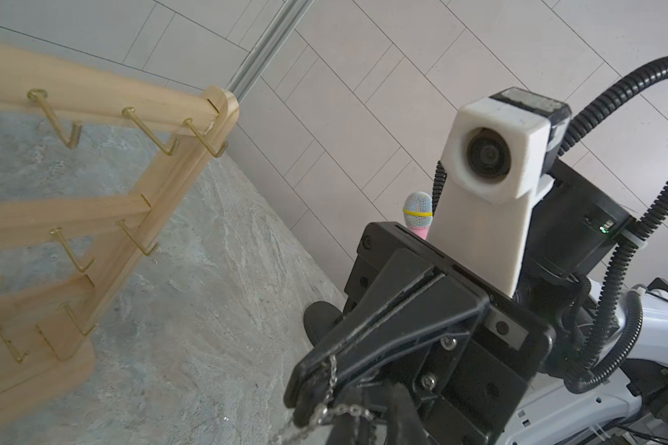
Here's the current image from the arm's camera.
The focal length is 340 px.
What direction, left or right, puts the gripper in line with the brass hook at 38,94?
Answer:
left
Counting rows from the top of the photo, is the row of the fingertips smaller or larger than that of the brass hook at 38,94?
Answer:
larger
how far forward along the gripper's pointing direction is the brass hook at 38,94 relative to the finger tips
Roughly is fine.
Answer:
3 in
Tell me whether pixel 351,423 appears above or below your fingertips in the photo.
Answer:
below
